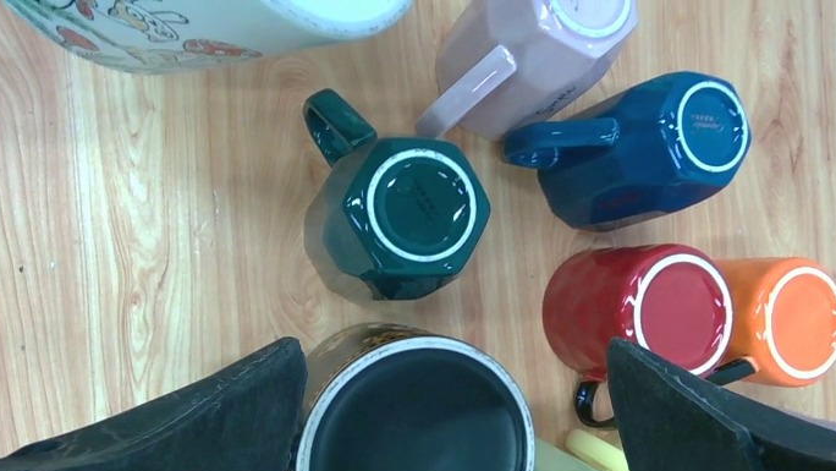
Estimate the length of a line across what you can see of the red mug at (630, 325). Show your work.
Real size ≈ 11.0 cm
Opposite edges: (558, 355), (726, 287)
Size in pixels = sqrt((726 - 558)^2 + (355 - 287)^2) = 181 px
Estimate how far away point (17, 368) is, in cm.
26.1
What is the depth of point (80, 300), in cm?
27.1
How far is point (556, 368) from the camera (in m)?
0.363
